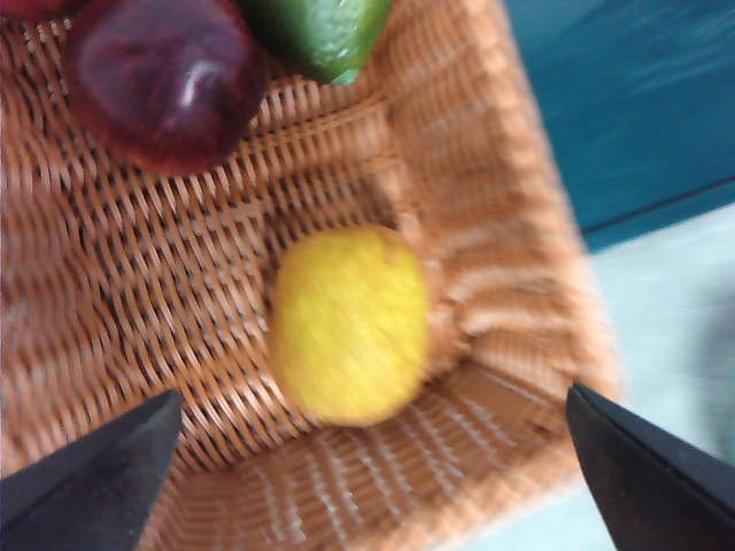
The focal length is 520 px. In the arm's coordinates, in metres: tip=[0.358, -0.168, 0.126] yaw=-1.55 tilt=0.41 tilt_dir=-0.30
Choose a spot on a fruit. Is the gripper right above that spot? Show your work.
Fruit: at (348, 320)
Where the gripper would land: (361, 373)
Offset right in the image ≈ -0.004 m
Offset up in the image ≈ 0.016 m
Image right, in the arm's axes = (cos(yaw), sin(yaw)) = (cos(-1.55), sin(-1.55)) = (0.021, -1.000)
Image up, in the arm's axes = (-sin(yaw), cos(yaw)) = (1.000, 0.021)
Move = offset right · image right + offset up · image up = -0.004 · (0.021, -1.000) + 0.016 · (1.000, 0.021) = (0.016, 0.004) m
New position = tip + move = (0.358, -0.168) + (0.016, 0.004) = (0.374, -0.164) m
Distance to move = √(0.016² + 0.004²) = 0.016 m
Lined up (within 0.02 m)? 0.016 < 0.02, so yes
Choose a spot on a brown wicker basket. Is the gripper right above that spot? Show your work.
Brown wicker basket: at (139, 272)
Where the gripper would land: (361, 373)
Offset right in the image ≈ -0.080 m
Offset up in the image ≈ 0.034 m
Image right, in the arm's axes = (cos(yaw), sin(yaw)) = (cos(-1.55), sin(-1.55)) = (0.021, -1.000)
Image up, in the arm's axes = (-sin(yaw), cos(yaw)) = (1.000, 0.021)
Move = offset right · image right + offset up · image up = -0.080 · (0.021, -1.000) + 0.034 · (1.000, 0.021) = (0.032, 0.081) m
New position = tip + move = (0.358, -0.168) + (0.032, 0.081) = (0.390, -0.087) m
Distance to move = √(0.032² + 0.081²) = 0.087 m
Lined up (within 0.02 m)? 0.087 ≥ 0.02, so no
